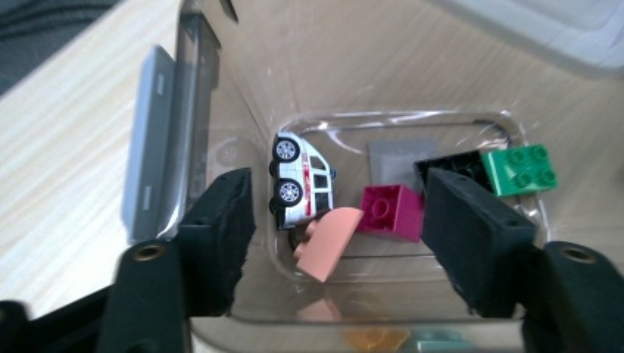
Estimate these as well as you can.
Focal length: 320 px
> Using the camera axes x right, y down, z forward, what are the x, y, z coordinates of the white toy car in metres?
(-0.007, 0.002, 0.199)
